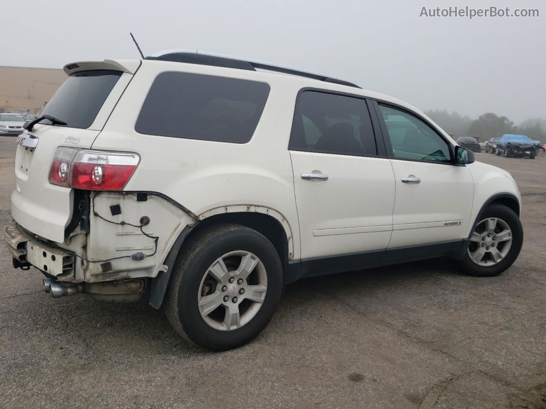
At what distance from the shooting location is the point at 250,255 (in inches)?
121

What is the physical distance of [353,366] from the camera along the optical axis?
9.74ft

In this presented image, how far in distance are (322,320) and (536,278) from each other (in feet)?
8.87

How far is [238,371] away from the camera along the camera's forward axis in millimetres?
2870

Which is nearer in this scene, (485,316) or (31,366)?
(31,366)

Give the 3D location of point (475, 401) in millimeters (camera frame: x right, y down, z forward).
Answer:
(1122, 1095, 2636)

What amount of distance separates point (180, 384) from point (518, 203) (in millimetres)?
4067

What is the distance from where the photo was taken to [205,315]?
2973 mm

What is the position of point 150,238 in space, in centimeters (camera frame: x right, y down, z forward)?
(-71, 20, 274)

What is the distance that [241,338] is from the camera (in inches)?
123

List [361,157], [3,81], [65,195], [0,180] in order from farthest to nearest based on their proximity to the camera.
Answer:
[3,81] → [0,180] → [361,157] → [65,195]

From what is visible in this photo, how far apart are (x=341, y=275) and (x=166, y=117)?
2658mm

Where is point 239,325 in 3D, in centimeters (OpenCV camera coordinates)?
(-22, 79, 311)

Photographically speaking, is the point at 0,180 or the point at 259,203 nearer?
the point at 259,203

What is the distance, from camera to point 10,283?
13.5 ft

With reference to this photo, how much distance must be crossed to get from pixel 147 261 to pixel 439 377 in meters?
1.88

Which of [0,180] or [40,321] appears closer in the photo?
[40,321]

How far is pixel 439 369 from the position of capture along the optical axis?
298 centimetres

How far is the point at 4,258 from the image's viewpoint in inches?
188

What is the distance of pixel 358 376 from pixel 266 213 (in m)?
1.17

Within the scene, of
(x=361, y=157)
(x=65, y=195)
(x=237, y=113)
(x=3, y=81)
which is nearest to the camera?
(x=65, y=195)

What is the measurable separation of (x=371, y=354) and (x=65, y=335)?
2.05 metres

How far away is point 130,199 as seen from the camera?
2.66 meters
